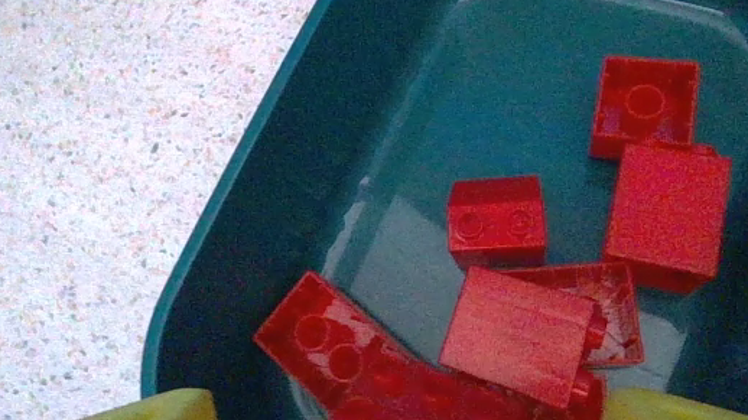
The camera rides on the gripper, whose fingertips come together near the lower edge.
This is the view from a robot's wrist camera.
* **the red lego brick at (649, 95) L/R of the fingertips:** right
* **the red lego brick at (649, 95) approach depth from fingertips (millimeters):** 126
